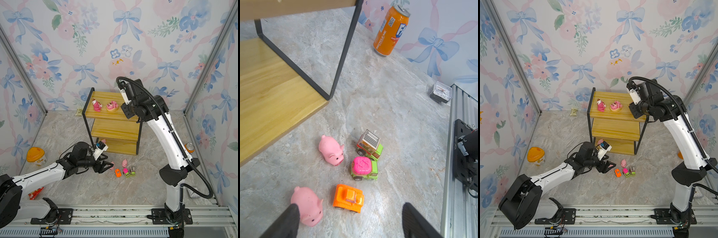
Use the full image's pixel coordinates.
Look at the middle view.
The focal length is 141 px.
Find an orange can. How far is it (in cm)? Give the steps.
Pixel: (390, 30)
Edges: (382, 24), (401, 35)
Apparent span = √((401 - 382)² + (35 - 24)²) = 22 px
Physical span ≈ 6.4 cm
Distance from the camera = focal length × physical span / apparent span = 141 × 6.4 / 22 = 41.0 cm
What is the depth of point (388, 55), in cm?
49.1
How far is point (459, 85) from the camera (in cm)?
56.6
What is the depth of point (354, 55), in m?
0.416
